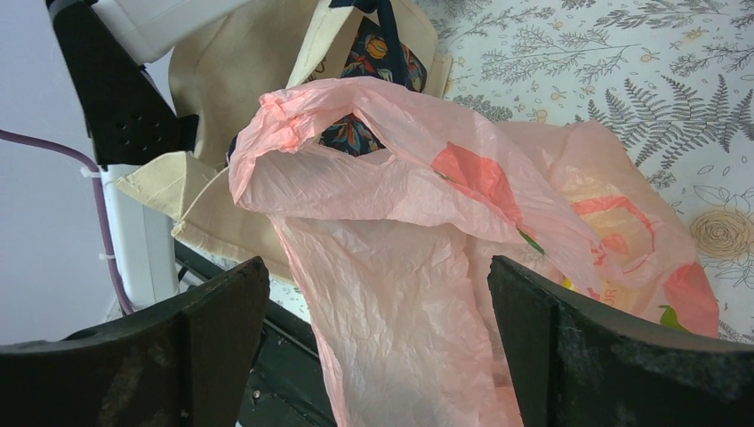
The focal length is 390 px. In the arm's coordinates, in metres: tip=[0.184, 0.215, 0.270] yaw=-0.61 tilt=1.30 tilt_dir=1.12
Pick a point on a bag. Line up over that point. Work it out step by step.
Bag: pixel (397, 218)
Where the gripper would land: (524, 328)
Gap right in the image ≈ -0.061 m
Gap up in the image ≈ 0.078 m
Image right, in the arm's axes = (cos(yaw), sin(yaw)) = (cos(-0.61), sin(-0.61)) = (0.820, -0.573)
Image up, in the arm's axes = (-sin(yaw), cos(yaw)) = (0.573, 0.820)
Move = gap right × image right + gap up × image up = -0.061 × (0.820, -0.573) + 0.078 × (0.573, 0.820) = (-0.005, 0.099) m
New position = tip + move = (0.184, 0.215) + (-0.005, 0.099) = (0.179, 0.314) m
Length of the move = √((-0.005)² + 0.099²) = 0.099 m
Lined up to begin with (within 0.02 m)? 0.099 ≥ 0.02, so no
